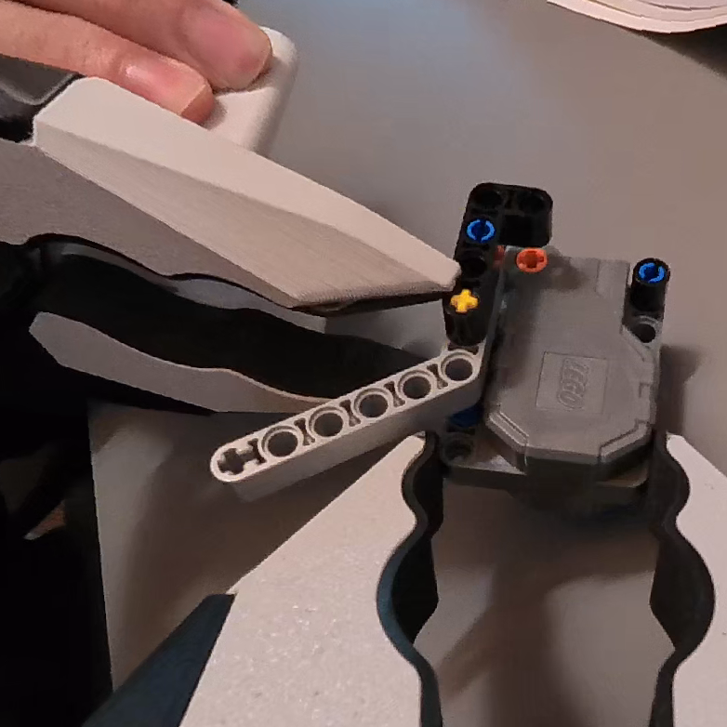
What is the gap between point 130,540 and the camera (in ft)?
0.995

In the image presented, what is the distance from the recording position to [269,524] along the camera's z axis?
9.50 inches

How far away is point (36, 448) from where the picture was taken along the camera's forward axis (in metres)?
0.431

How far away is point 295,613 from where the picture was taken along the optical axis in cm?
9.0

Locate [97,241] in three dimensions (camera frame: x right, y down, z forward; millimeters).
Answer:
(-42, -18, 149)

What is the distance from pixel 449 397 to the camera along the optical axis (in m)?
0.126

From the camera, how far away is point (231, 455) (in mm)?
135

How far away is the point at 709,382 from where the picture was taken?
0.483 feet

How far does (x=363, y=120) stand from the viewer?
315 millimetres

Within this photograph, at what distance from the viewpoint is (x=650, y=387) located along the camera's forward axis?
12.2 cm
